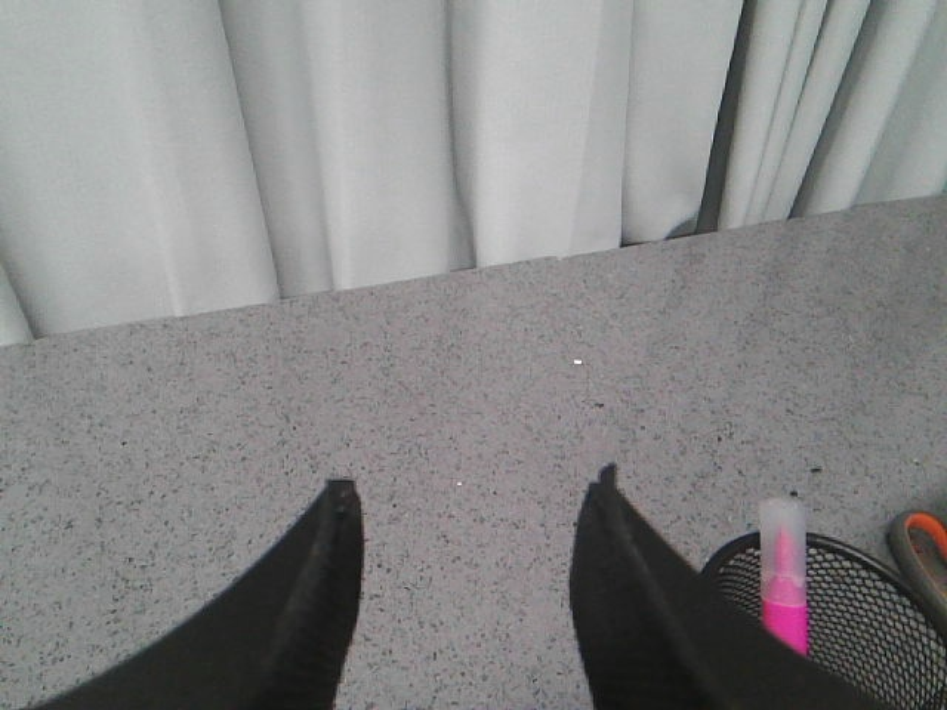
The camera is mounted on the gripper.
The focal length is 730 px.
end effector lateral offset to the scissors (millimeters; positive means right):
241
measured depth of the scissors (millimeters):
396
